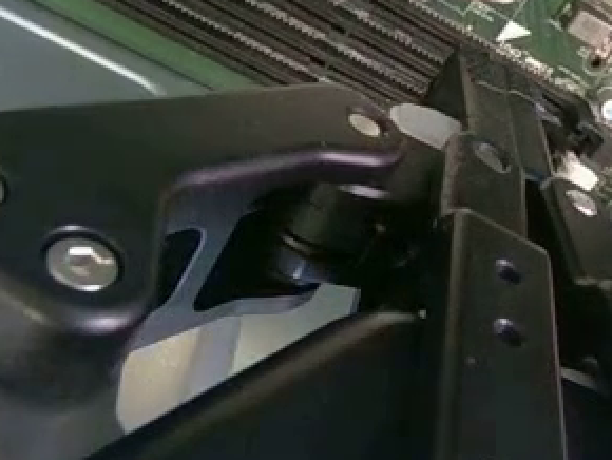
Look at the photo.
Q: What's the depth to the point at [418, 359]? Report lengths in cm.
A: about 8.2 centimetres
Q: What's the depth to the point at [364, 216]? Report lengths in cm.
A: about 10.9 centimetres
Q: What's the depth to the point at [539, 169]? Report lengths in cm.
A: about 12.6 centimetres
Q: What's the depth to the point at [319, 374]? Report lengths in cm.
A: about 7.8 centimetres
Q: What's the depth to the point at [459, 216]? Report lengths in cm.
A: about 9.7 centimetres
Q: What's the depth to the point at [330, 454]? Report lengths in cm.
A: about 7.1 centimetres
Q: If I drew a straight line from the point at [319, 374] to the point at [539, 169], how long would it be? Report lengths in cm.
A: about 6.3 centimetres
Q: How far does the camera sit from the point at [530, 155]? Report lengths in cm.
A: about 12.9 centimetres
